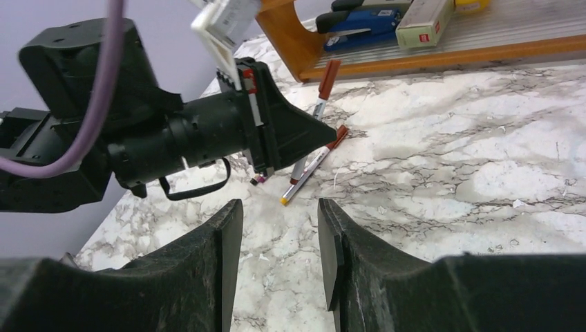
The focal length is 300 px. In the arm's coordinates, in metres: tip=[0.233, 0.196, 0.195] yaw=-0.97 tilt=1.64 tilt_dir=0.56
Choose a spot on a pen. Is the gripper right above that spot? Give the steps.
Pen: at (330, 72)
Where the gripper would land: (391, 314)
Offset right in the picture ≈ 0.024 m (as if seen from straight overhead; perspective puts the point's pixel left of the landing spot)
Offset up in the picture ≈ 0.187 m
Picture right, in the arm's axes = (cos(yaw), sin(yaw)) = (cos(-0.97), sin(-0.97)) = (0.565, -0.825)
Picture up, in the arm's axes = (-sin(yaw), cos(yaw)) = (0.825, 0.565)
Move = offset right · picture right + offset up · picture up = 0.024 · (0.565, -0.825) + 0.187 · (0.825, 0.565) = (0.168, 0.086) m
New position = tip + move = (0.233, 0.196) + (0.168, 0.086) = (0.401, 0.282) m
Length of the move = √(0.168² + 0.086²) = 0.189 m
Lined up (within 0.02 m)? 0.189 ≥ 0.02, so no
